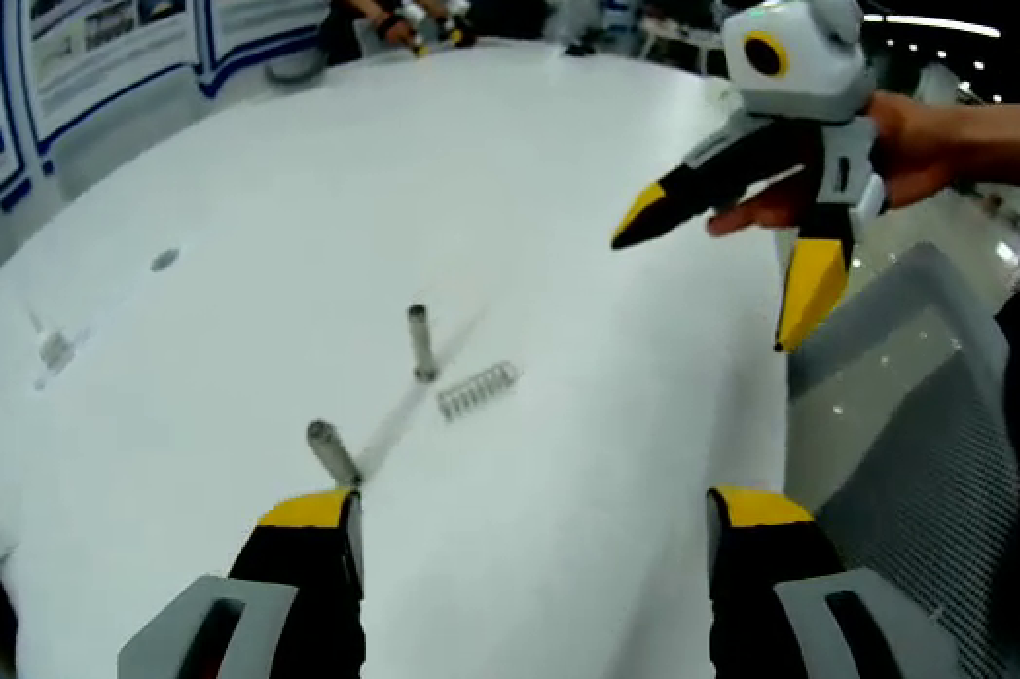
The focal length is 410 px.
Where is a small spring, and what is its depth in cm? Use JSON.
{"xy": [464, 397], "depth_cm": 25.0}
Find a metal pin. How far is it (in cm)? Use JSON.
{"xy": [324, 442], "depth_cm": 16.4}
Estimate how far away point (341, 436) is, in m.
0.220
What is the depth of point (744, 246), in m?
0.415
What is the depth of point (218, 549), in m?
0.150
